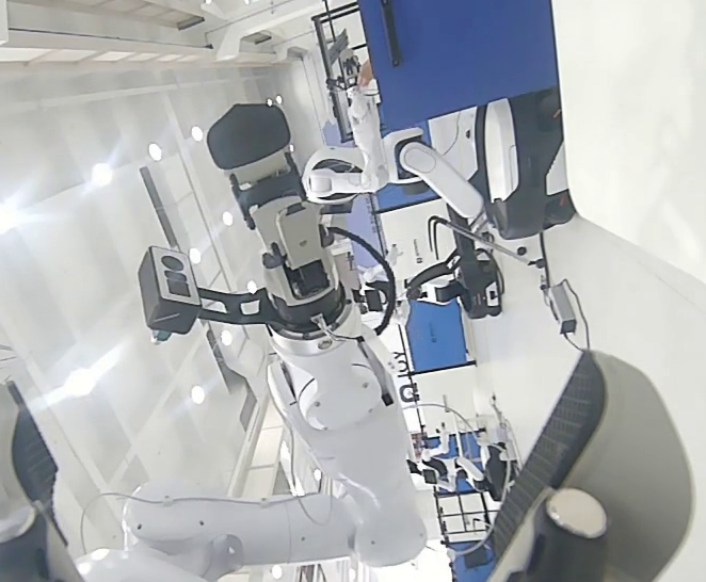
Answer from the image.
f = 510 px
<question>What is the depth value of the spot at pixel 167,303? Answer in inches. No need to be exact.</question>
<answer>15 in.</answer>
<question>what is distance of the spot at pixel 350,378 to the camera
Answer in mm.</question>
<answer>471 mm.</answer>
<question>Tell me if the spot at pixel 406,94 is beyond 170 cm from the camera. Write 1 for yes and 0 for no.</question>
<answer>0</answer>
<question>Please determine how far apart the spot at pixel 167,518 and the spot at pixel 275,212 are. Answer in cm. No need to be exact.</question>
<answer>43 cm.</answer>
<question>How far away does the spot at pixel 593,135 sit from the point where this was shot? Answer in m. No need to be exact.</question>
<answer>0.62 m.</answer>
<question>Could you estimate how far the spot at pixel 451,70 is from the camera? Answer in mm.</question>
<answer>1315 mm.</answer>
